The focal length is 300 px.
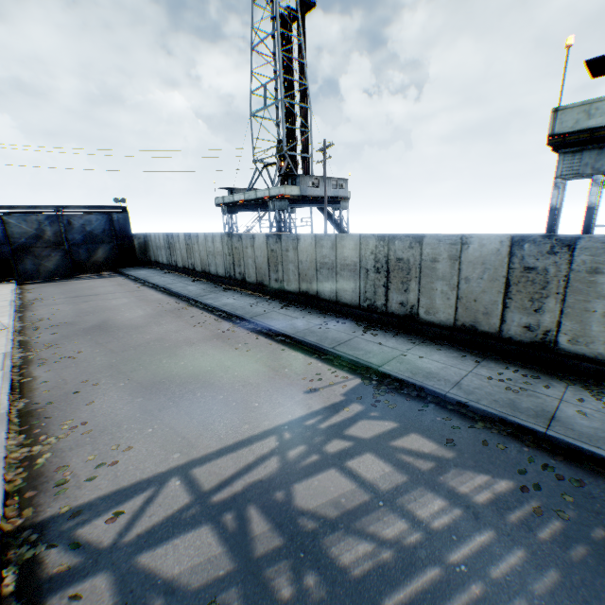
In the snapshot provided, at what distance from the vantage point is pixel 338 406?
23.1 ft

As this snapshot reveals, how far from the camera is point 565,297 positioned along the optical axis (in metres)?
7.36

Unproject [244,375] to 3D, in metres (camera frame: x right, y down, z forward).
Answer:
(-1.66, 2.09, 8.62)

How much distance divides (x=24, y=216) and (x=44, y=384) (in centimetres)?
2537

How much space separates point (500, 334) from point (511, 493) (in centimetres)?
502

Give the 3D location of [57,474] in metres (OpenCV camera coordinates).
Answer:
(-4.39, 3.07, 5.41)

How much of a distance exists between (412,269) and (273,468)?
24.8 feet

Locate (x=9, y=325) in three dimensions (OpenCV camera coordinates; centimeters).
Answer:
(-1302, 103, 1346)

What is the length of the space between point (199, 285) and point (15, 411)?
13717 millimetres

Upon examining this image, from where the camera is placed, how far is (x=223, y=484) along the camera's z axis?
5055 millimetres

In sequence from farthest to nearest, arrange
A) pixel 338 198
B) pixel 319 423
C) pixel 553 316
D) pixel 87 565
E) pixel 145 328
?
pixel 338 198 → pixel 145 328 → pixel 553 316 → pixel 319 423 → pixel 87 565

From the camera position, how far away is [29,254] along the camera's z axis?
26.2m

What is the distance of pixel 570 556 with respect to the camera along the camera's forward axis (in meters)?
3.80

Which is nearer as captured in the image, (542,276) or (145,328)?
(542,276)

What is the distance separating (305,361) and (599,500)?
6.58 m

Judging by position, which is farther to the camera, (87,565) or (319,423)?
(319,423)

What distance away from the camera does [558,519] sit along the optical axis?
4.26 m

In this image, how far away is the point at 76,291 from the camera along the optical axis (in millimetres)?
21297

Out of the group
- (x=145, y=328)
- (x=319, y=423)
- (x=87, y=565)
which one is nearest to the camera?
(x=87, y=565)

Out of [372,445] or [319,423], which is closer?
[372,445]

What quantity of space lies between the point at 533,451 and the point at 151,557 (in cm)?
639

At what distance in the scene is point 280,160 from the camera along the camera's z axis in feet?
111

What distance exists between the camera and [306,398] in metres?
7.40
